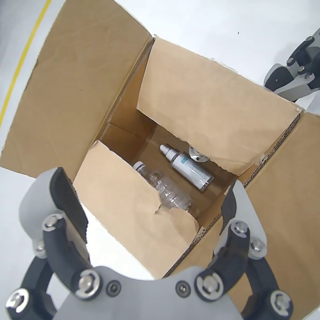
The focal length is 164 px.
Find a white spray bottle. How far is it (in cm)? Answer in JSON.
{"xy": [188, 168], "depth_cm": 35.1}
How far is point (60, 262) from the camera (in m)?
0.066
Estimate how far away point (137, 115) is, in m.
0.345
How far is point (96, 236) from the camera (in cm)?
49.8
